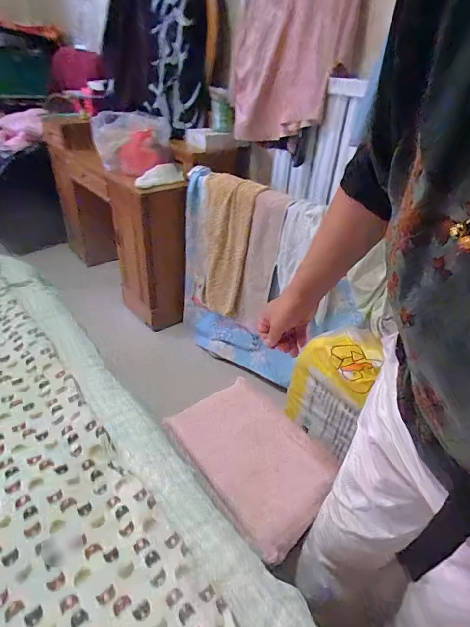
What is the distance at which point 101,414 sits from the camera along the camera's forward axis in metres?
0.588

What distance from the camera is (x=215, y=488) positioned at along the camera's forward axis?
2.219ft

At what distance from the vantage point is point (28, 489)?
0.483m

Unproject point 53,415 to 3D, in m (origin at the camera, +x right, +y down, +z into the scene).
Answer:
(-0.290, 0.163, 0.579)

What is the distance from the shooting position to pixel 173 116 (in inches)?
54.43

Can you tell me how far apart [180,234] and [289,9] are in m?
0.815

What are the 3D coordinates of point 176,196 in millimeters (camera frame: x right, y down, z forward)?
(-216, -435, 1351)

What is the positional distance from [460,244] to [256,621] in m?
0.434

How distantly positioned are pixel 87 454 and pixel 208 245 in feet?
2.962

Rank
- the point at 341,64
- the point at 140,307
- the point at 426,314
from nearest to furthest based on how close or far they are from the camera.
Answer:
the point at 426,314 < the point at 341,64 < the point at 140,307

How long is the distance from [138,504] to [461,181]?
499 mm

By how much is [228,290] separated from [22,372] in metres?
0.840

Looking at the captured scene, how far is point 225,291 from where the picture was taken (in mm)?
1388

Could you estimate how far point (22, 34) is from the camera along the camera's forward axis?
198.1cm

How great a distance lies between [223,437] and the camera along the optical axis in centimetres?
76.5

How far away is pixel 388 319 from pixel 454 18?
755mm

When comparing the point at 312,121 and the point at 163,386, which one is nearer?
the point at 312,121

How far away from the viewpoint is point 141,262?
58.85 inches

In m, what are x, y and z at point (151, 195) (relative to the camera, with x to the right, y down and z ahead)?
(-0.297, -0.417, 1.290)

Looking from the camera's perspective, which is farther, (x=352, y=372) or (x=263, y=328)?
(x=352, y=372)

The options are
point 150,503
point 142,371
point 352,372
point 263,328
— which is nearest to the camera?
point 150,503

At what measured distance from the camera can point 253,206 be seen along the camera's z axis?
115.0 centimetres
